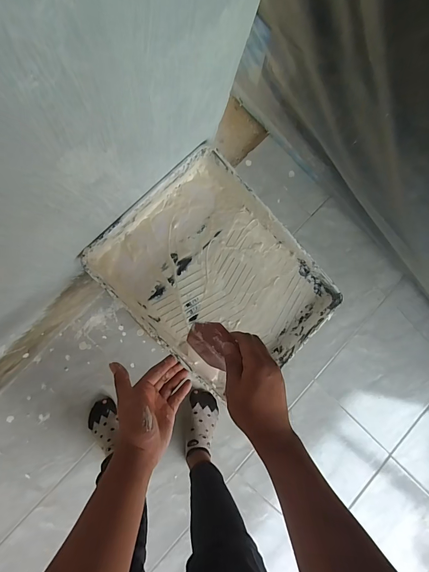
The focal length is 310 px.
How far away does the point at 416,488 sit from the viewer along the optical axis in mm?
1087

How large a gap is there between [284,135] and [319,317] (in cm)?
64.9

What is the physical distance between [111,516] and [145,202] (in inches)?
15.60

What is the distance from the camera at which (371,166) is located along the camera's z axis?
678mm

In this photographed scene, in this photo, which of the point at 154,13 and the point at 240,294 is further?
the point at 240,294

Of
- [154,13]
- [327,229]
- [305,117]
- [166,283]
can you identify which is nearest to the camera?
[154,13]

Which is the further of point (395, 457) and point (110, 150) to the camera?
point (395, 457)

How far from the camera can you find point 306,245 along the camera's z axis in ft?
3.350

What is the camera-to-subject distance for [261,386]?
14.43 inches

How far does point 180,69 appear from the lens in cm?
26.0

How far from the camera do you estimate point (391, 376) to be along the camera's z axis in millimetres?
1071

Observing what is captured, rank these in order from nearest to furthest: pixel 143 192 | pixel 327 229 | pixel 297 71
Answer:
pixel 143 192
pixel 297 71
pixel 327 229

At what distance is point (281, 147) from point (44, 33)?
98.4 centimetres

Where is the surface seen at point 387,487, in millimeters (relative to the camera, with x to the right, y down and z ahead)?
(602, 701, 1085)

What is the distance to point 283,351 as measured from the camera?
0.539 meters

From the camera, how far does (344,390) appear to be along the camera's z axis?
3.474 feet

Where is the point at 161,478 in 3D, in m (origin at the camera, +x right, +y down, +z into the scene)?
(-0.165, 0.599, 0.965)

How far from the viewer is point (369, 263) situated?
1056 mm

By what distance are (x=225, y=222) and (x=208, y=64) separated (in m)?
0.272

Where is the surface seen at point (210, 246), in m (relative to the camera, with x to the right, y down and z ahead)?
(-0.008, -0.068, 0.542)

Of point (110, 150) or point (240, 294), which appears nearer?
point (110, 150)

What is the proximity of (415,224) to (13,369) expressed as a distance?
3.274ft

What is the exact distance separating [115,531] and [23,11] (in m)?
0.418
